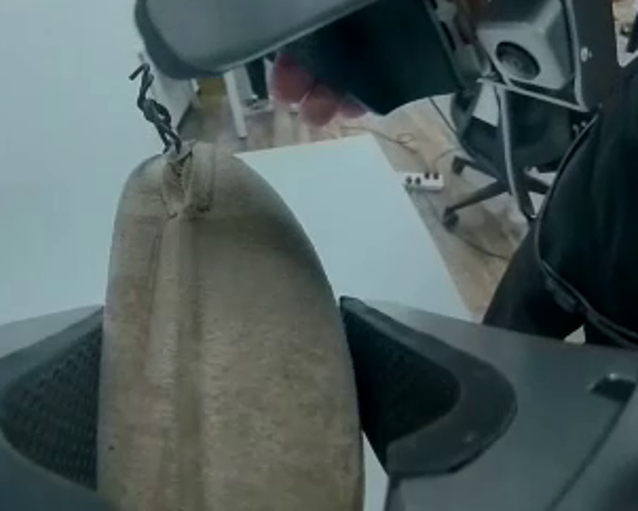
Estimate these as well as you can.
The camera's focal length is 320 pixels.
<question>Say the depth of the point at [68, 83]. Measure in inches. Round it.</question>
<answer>It's about 37 in away.</answer>
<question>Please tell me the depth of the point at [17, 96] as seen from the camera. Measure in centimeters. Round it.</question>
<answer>It's 67 cm away.</answer>
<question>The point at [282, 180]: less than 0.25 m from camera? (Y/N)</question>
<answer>N</answer>
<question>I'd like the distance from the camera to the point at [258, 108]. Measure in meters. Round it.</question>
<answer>That's 2.58 m.</answer>
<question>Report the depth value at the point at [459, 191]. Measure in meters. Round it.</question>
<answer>Somewhere near 1.92 m.</answer>
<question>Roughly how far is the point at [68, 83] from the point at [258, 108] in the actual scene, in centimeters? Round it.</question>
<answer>About 184 cm.</answer>
